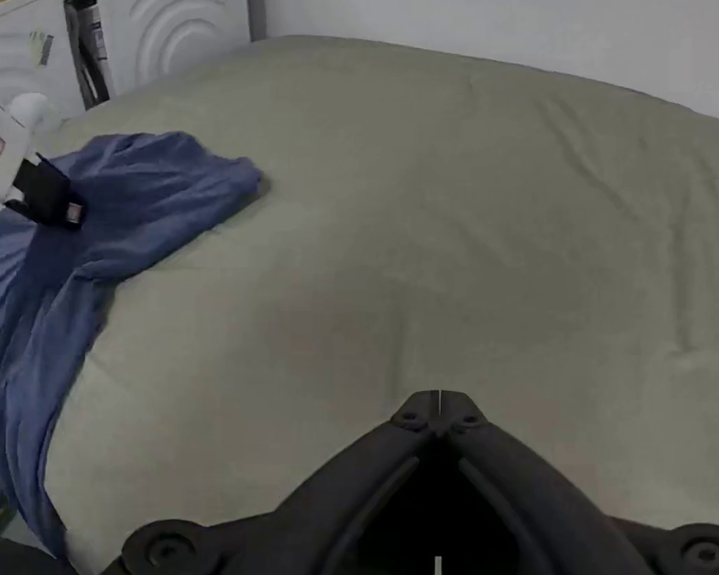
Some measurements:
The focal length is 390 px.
**Question:** I'm trying to figure out if pixel x=300, y=138 or pixel x=269, y=443 is closer to the camera. Which?
**Answer:** Pixel x=269, y=443.

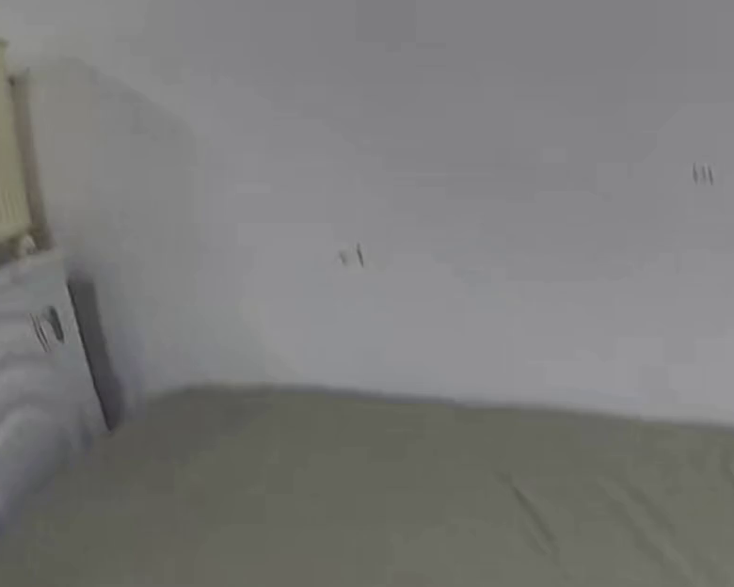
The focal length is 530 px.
**Question:** I'm trying to figure out if pixel x=603, y=545 or pixel x=517, y=279 is closer to the camera. Which?
**Answer:** Pixel x=603, y=545.

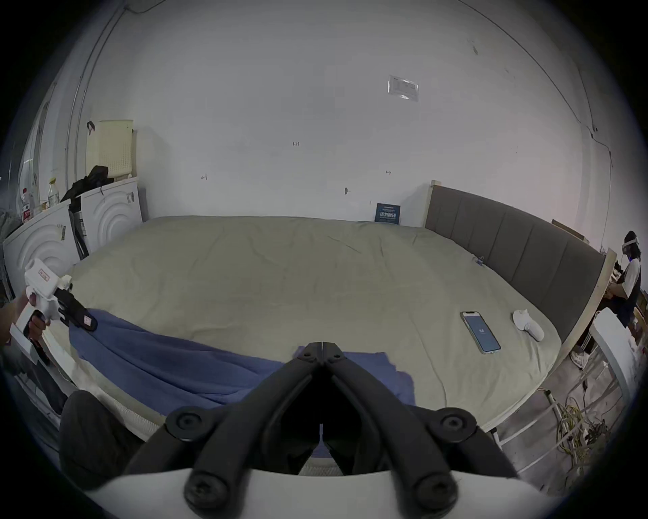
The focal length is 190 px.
**Question:** I'm trying to figure out if pixel x=378, y=155 or pixel x=234, y=391 is closer to the camera. Which?
**Answer:** Pixel x=234, y=391.

